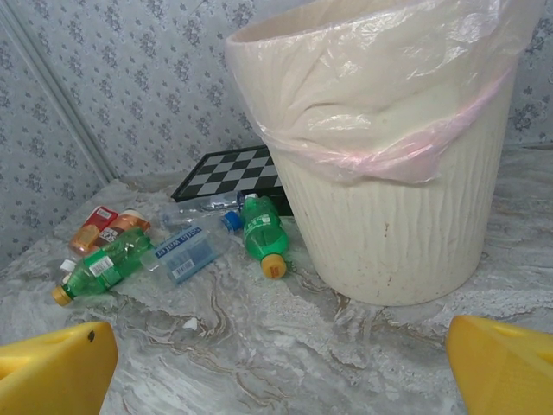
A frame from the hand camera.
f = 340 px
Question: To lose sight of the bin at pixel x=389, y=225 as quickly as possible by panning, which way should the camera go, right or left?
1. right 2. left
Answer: 2.

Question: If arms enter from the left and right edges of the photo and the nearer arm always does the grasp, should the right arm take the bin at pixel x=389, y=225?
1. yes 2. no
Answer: 1.

